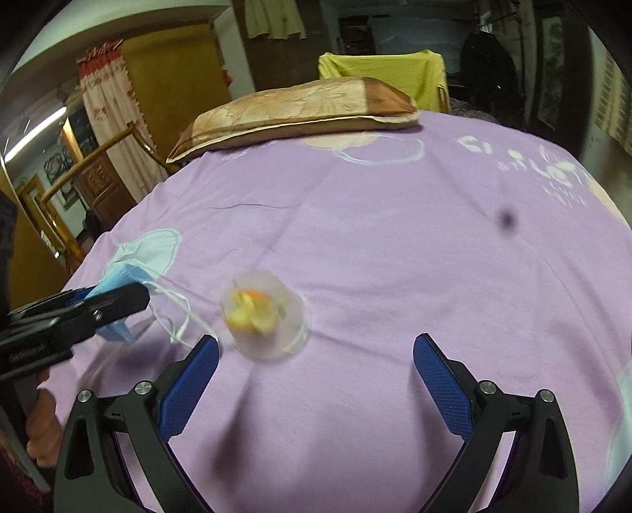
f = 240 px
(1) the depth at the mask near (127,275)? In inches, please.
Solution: 4.6 inches
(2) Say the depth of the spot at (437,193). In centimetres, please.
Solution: 23.9 centimetres
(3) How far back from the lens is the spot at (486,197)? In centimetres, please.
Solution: 22.4 centimetres
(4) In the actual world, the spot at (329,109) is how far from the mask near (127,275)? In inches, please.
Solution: 17.9 inches
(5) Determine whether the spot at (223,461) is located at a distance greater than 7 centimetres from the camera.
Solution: Yep
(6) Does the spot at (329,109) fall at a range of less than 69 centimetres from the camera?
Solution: Yep
